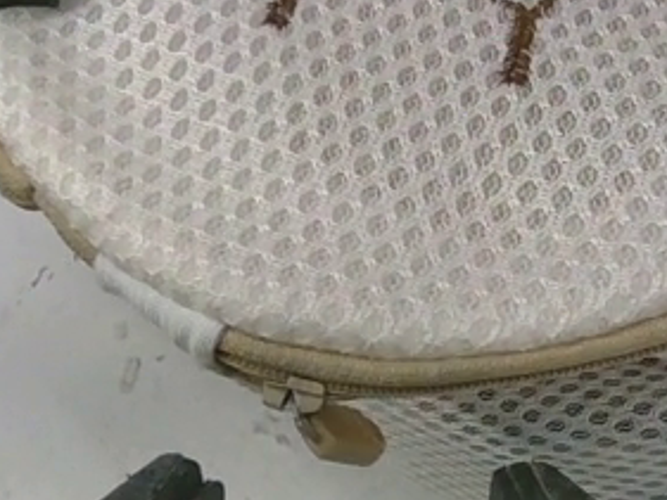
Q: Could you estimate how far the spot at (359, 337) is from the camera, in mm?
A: 144 millimetres or so.
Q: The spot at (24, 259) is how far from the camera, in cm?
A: Roughly 37.7 centimetres from the viewpoint.
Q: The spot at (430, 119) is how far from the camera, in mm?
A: It's about 156 millimetres away.
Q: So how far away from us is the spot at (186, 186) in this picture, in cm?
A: Maybe 15.4 centimetres.
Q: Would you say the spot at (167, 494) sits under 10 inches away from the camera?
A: Yes
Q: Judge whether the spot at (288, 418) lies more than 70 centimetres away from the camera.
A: No
